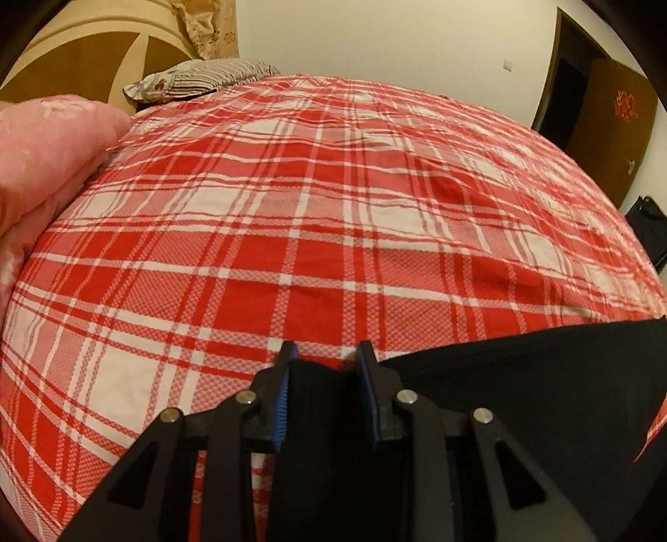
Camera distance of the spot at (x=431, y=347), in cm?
12.8 cm

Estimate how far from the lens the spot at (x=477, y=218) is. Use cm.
21.5 cm

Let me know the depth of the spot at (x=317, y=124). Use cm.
32.5 cm

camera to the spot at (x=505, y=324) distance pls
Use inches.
5.5 in

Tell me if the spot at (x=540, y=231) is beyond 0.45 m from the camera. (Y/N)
N

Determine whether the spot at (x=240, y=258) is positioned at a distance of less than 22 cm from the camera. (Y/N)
Y

